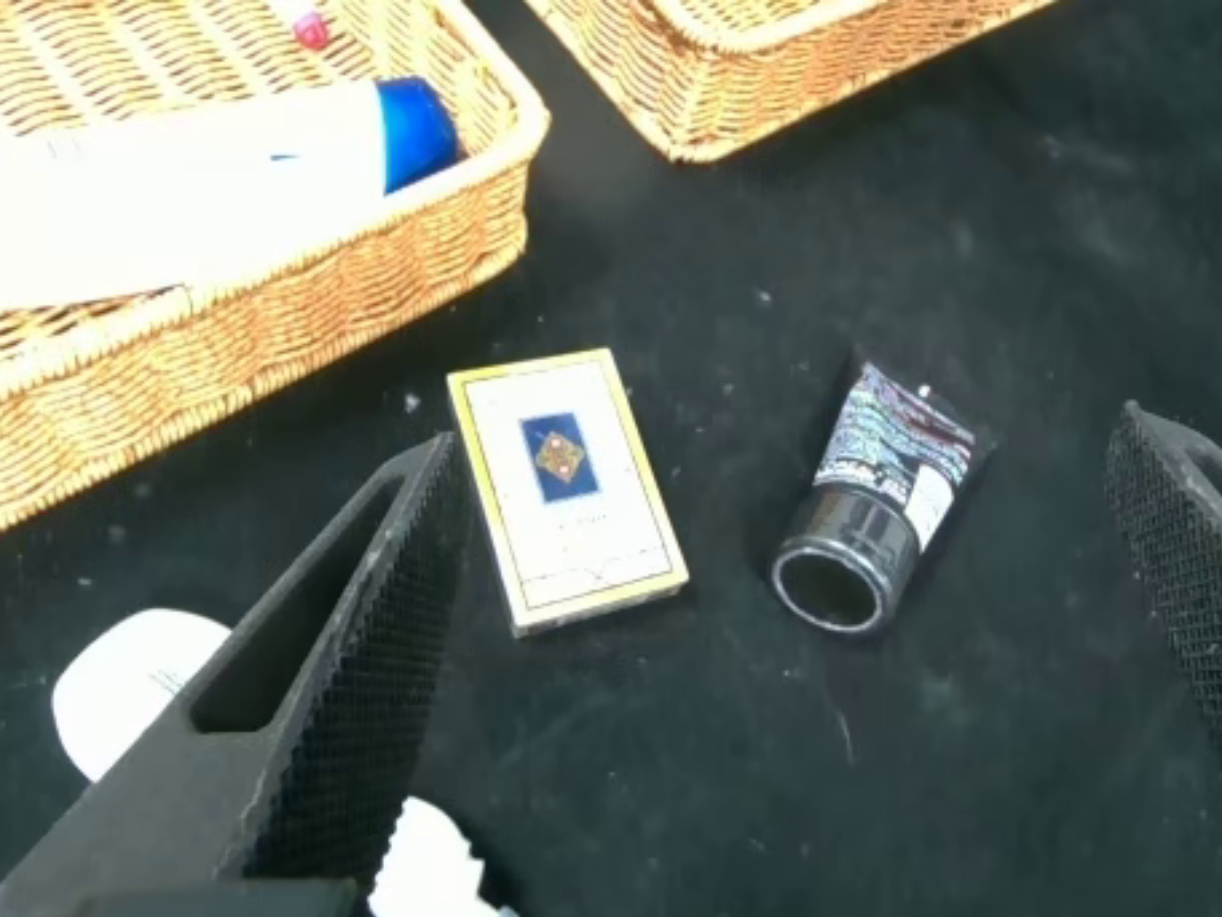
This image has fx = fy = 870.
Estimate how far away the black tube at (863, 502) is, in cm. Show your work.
Actual size: about 4.6 cm
Endpoints: (816, 480), (932, 535)
Size in pixels = sqrt((932 - 816)^2 + (535 - 480)^2) = 128 px
Depth = focal length * actual size / size in pixels = 870 * 4.6 / 128 = 31.3 cm
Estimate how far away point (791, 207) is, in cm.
40.7
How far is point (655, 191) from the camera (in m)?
0.389
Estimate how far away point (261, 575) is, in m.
0.282
